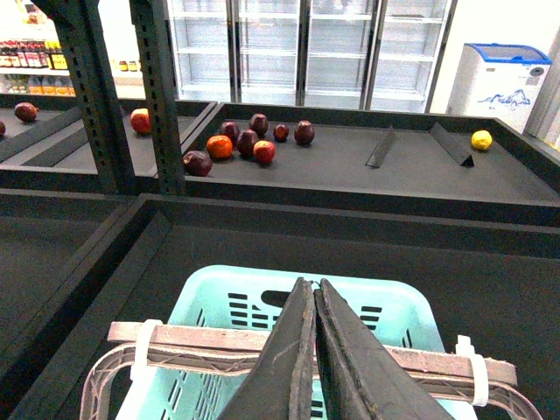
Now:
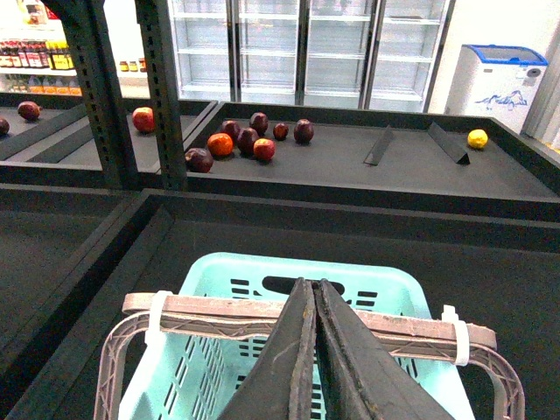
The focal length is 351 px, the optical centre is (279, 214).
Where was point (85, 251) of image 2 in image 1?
[79, 260]
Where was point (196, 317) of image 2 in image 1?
[187, 350]
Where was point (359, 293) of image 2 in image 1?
[362, 308]
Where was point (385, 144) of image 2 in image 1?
[387, 146]
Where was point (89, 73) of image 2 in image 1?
[83, 75]
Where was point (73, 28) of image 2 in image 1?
[66, 30]
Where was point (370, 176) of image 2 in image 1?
[372, 179]
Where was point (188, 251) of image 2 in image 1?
[186, 258]
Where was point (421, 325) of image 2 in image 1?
[434, 359]
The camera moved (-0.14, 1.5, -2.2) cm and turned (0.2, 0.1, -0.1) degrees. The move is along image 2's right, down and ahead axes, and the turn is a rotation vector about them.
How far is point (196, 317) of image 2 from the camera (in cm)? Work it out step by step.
In image 1: (187, 350)
Lens distortion: small
Corrected for the turn = (187, 350) rotated by (-0.2, -0.1, 0.1) degrees = (186, 351)
Shift in y = 351 - 317 = 34 px
Pixels from centre = 351 - 214 = 137 px
Depth = (focal length * move down - pixels from centre * move ahead) / shift = (351 * 1.5 - 137 * (-2.2)) / 34 = (526.5 - (-301.4)) / 34 = 827.9 / 34 = 24.3 cm
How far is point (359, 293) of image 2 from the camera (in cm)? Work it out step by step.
In image 1: (362, 308)
Lens distortion: small
Corrected for the turn = (362, 308) rotated by (-0.2, -0.1, 0.1) degrees = (361, 309)
Shift in y = 309 - 293 = 16 px
Pixels from centre = 309 - 214 = 95 px
Depth = (focal length * move down - pixels from centre * move ahead) / shift = (351 * 1.5 - 95 * (-2.2)) / 16 = (526.5 - (-209)) / 16 = 735.5 / 16 = 46.0 cm
